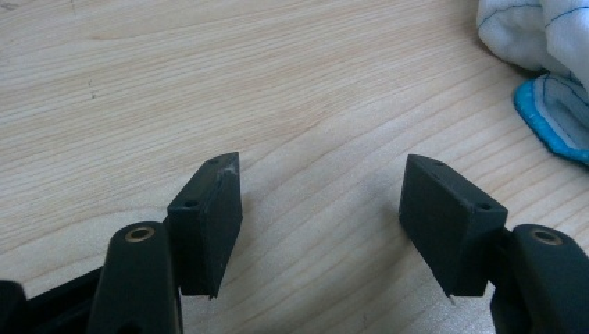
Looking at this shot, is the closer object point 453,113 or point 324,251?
point 324,251

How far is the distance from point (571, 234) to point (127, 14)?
0.723 feet

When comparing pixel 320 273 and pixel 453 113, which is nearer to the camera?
pixel 320 273

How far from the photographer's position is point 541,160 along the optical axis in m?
0.118

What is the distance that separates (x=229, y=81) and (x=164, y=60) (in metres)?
0.035

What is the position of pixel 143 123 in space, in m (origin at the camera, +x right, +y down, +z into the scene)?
(-0.063, -0.018, 0.125)

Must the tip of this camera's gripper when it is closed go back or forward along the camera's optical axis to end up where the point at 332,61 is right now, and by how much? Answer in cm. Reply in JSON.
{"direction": "forward", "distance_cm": 3.0}

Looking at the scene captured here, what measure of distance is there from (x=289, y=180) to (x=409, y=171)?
0.143 ft

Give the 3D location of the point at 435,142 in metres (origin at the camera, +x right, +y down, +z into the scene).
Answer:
(0.057, -0.010, 0.121)

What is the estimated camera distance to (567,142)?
0.119m

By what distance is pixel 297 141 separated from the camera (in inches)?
4.78

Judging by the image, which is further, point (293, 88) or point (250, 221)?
point (293, 88)

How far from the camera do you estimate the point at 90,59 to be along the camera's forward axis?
0.144 metres

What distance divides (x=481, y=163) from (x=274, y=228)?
0.084 meters

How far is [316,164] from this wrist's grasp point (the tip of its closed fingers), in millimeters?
9

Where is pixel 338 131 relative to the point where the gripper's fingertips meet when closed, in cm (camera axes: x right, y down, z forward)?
(0.8, -2.2, 1.0)

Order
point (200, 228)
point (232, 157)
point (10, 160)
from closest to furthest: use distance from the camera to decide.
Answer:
point (200, 228) → point (232, 157) → point (10, 160)

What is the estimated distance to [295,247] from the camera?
10.1 cm

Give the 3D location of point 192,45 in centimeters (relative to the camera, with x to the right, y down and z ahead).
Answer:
(-5.1, -6.0, 14.8)

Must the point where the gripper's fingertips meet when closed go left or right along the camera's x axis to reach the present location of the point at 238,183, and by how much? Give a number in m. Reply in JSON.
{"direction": "left", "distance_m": 0.026}

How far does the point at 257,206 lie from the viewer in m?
0.108

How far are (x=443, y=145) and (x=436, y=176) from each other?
5.1 cm

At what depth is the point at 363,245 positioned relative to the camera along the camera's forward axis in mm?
101

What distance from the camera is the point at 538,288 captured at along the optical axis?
0.050 m

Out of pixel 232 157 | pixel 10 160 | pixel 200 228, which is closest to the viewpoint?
pixel 200 228

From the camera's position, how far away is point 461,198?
0.067m

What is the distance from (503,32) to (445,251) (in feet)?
0.402
